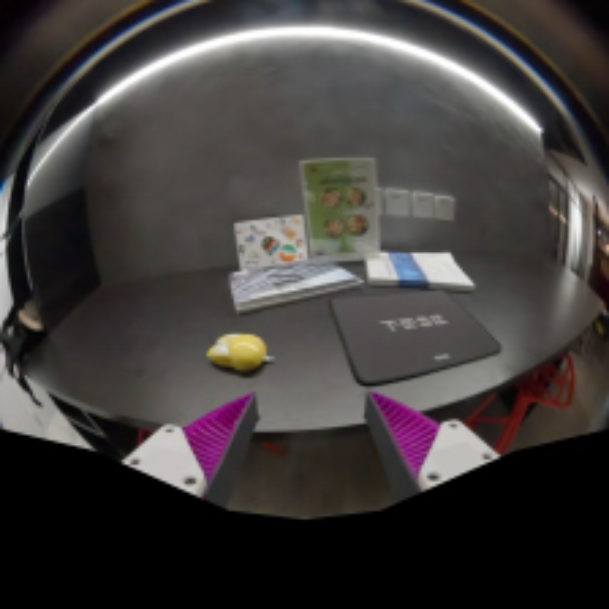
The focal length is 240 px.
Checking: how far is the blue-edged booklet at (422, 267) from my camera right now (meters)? 0.621 meters
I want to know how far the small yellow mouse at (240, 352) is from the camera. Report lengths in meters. 0.322 meters
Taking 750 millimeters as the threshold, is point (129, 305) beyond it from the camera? no
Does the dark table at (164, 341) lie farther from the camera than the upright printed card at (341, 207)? no
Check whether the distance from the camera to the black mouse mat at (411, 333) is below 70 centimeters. yes
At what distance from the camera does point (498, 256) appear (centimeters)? 80.6 centimeters
